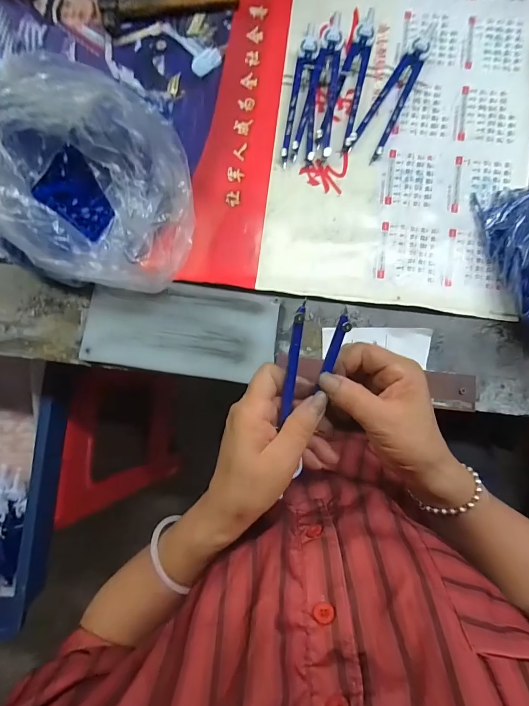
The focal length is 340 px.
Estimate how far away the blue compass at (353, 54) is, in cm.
37.1
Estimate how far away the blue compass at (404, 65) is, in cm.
36.9
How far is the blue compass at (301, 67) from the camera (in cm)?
37.2
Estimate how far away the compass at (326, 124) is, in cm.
36.6
